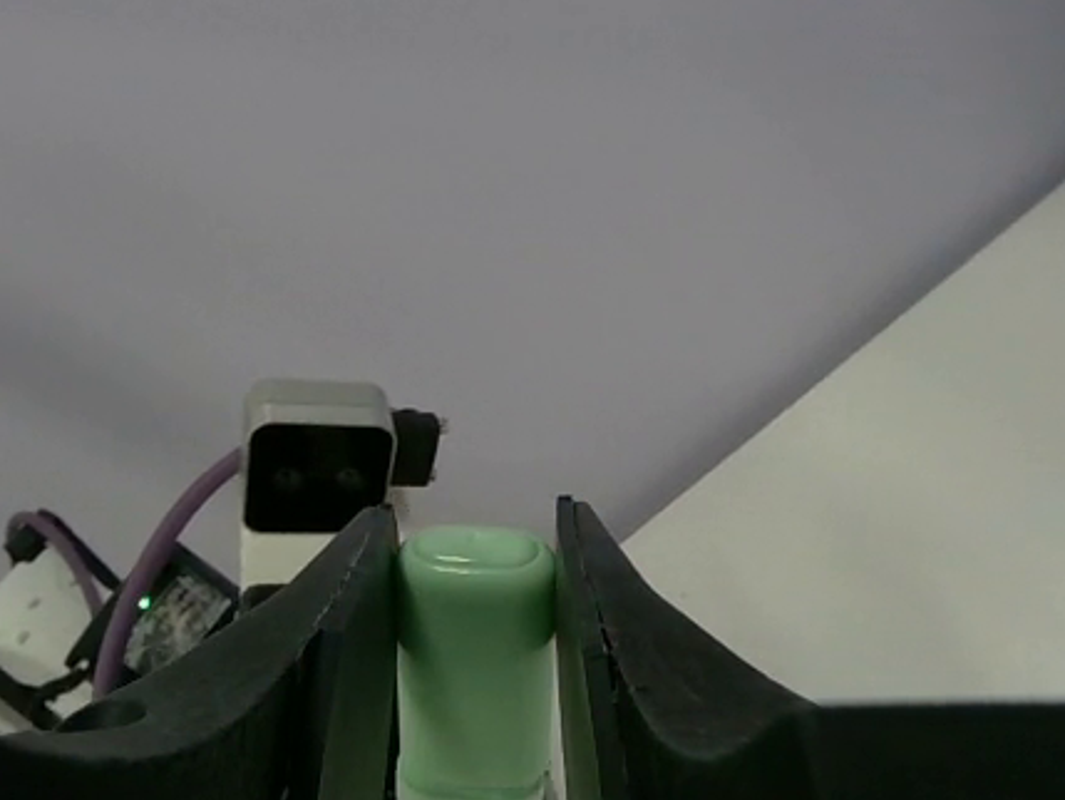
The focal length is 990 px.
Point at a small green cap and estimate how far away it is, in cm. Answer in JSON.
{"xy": [472, 585], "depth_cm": 13.3}
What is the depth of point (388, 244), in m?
0.67
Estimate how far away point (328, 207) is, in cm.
65.8
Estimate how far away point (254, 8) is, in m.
0.60
